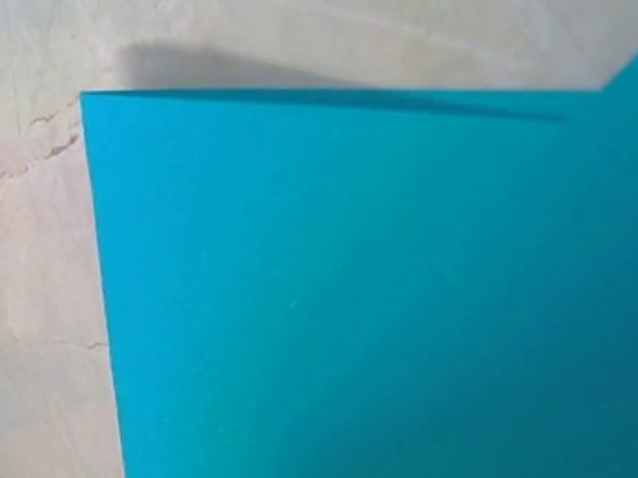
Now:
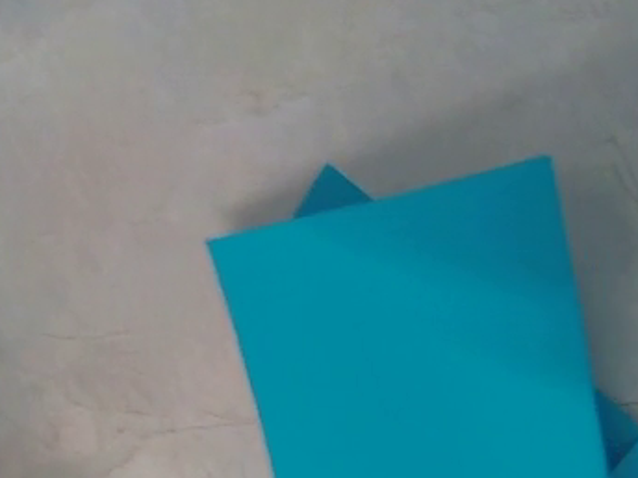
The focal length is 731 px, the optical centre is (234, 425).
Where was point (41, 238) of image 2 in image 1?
out of view
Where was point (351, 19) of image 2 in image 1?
out of view
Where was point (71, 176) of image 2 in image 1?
out of view
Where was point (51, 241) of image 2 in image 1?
out of view
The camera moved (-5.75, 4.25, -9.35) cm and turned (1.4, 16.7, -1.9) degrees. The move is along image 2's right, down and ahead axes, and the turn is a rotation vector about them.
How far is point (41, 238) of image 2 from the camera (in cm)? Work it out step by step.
In image 1: out of view, so can't triangulate
Estimated depth ≈ 24.1 cm
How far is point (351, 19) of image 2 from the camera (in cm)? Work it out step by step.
In image 1: out of view, so can't triangulate
Estimated depth ≈ 16.4 cm
